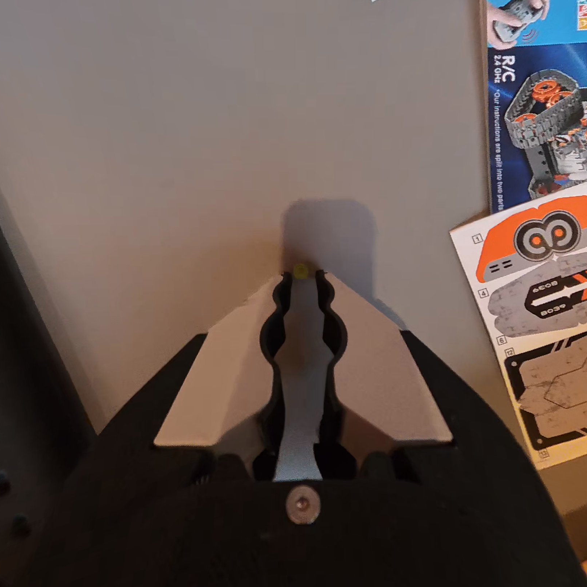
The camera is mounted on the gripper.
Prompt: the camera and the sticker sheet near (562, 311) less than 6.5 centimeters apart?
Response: No

